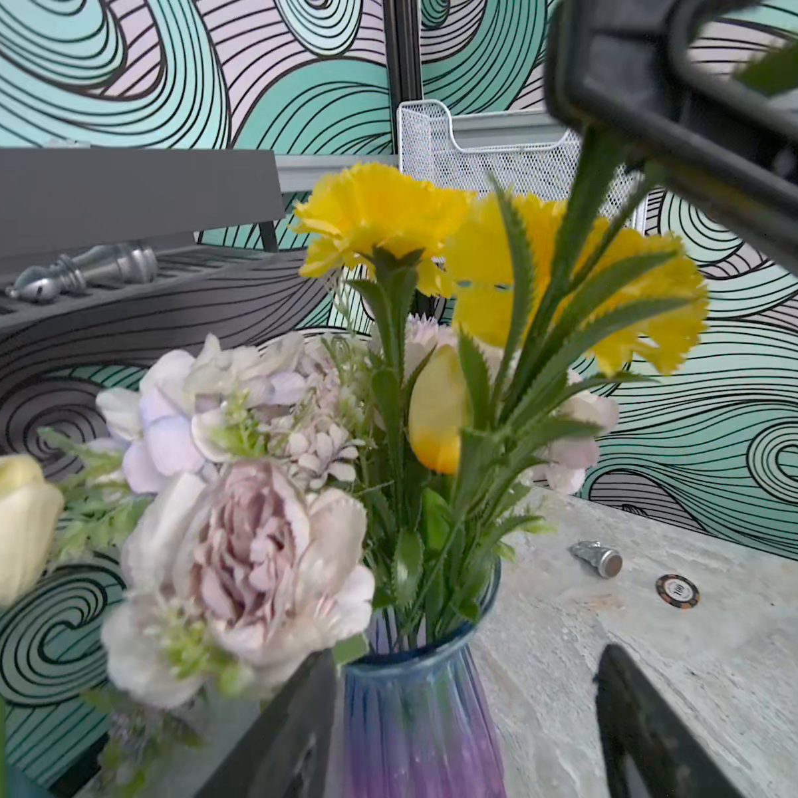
How far in front of the end effector tip, along its axis, is the yellow tulip bud located at (438,414)?
0.082 m
Shift the hand to face the yellow tulip bud located at (438,414): how much over and up or down?
left 0.009 m, up 0.012 m
